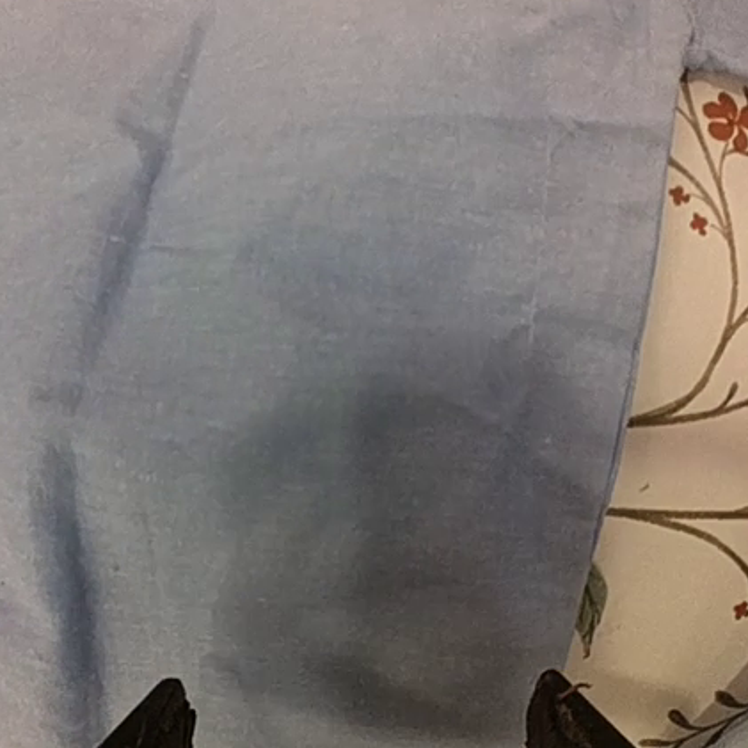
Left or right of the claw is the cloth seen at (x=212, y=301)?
left
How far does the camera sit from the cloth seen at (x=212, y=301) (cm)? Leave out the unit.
11.0
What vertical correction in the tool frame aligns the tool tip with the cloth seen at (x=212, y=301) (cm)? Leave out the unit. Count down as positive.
-5.6
